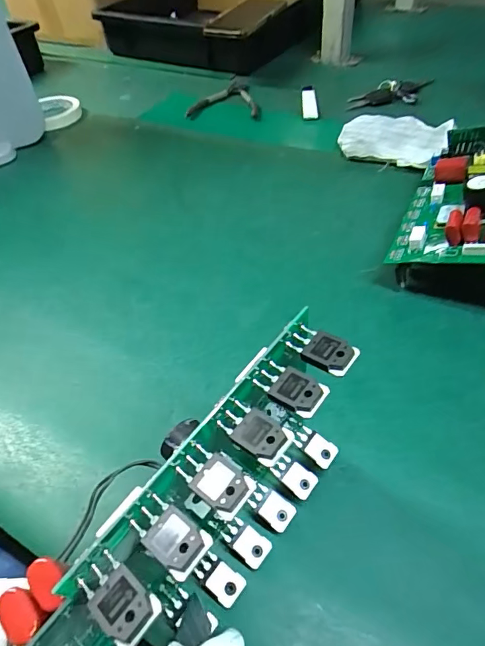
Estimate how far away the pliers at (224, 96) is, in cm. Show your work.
Edges: (186, 111), (260, 112)
Real size across the line of sight ≈ 12.3 cm
Apparent size = √((260 - 186)² + (112 - 111)²) = 74 px
Focal length ≈ 430 px
Distance = focal length × real size / apparent size = 430 × 12.3 / 74 = 71.5 cm
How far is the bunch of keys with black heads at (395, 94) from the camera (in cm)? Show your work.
Edges: (347, 109), (433, 81)
Real size across the line of sight ≈ 14.0 cm
Apparent size = √((433 - 347)² + (109 - 81)²) = 90 px
Distance = focal length × real size / apparent size = 430 × 14.0 / 90 = 66.9 cm
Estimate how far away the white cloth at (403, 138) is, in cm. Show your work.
Edges: (337, 137), (448, 144)
Real size across the line of sight ≈ 14.1 cm
Apparent size = √((448 - 337)² + (144 - 137)²) = 111 px
Distance = focal length × real size / apparent size = 430 × 14.1 / 111 = 54.6 cm
